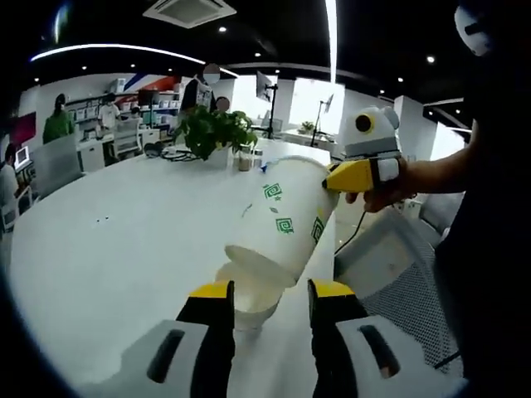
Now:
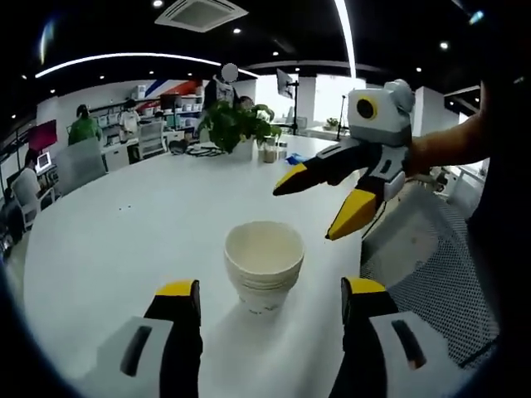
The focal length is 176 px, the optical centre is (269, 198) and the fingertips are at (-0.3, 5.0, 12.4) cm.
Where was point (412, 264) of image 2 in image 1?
[380, 284]
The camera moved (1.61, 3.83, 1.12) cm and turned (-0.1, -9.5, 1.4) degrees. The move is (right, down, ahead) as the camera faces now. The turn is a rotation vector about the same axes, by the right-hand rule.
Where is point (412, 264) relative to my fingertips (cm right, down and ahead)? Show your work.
In image 1: (380, 284)
Lens distortion: too large to triangulate
Depth by eye ≈ 20.4 cm
Right of the camera ≈ 23.8 cm
Down from the camera ≈ 11.0 cm
From the fingertips = (right, down, depth) − fingertips = (23.8, 11.0, 20.4) − (-0.3, 5.0, 12.4) = (24.1, 6.0, 8.0) cm
Between the fingers? no
